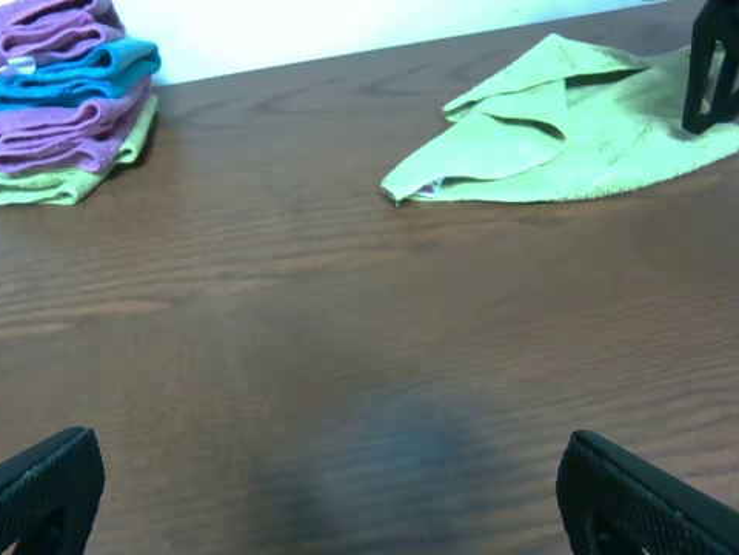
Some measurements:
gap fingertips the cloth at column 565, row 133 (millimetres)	386
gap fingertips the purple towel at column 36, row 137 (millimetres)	408
